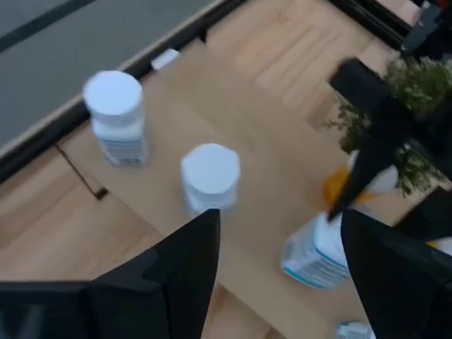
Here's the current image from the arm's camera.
in this photo, which way does the round white cap at (210, 163) have to slide to end up at the white bottle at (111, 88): right or left?
Left
Looking at the photo, should the gripper move up or down to increase its distance from the white bottle?
Down
In the image, should the white bottle move up or down to reach the round white cap at (210, 163)?
Down
Quick check: if the gripper pushes 90mm straight ahead, do the fingertips stop short of the round white cap at (210, 163)? Answer yes or no.
Yes
